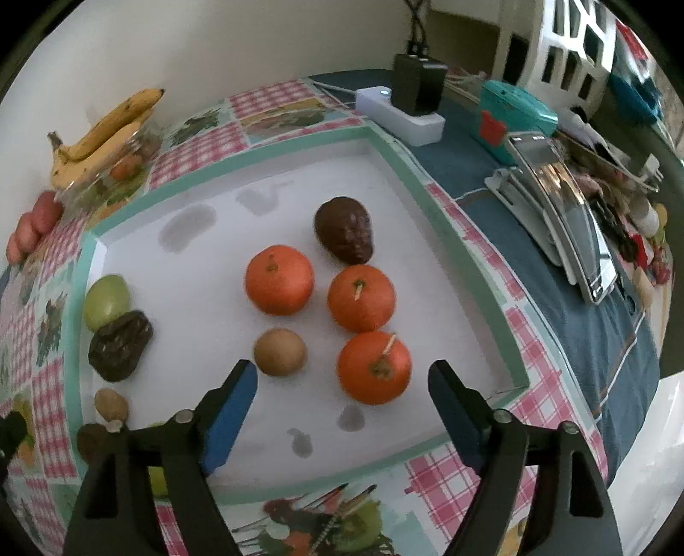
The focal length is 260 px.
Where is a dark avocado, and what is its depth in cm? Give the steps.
Location: (344, 231)
Edges: (316, 236), (371, 227)
Size in pixels = √((371 − 316)² + (236 − 227)²) = 56 px
Real size ≈ 3.5 cm
Depth = focal length × real size ÷ size in pixels = 260 × 3.5 ÷ 56 = 16.2 cm
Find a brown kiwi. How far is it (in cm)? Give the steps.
Location: (280, 352)
Edges: (252, 352), (307, 352)
Size in pixels = 307 − 252 = 55 px
Real size ≈ 2.9 cm
Depth = focal length × real size ÷ size in pixels = 260 × 2.9 ÷ 55 = 13.7 cm
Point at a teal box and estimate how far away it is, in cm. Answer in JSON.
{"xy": [513, 116], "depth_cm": 17.9}
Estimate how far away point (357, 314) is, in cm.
12.9
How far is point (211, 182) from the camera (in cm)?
20.0
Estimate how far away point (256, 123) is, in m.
0.273
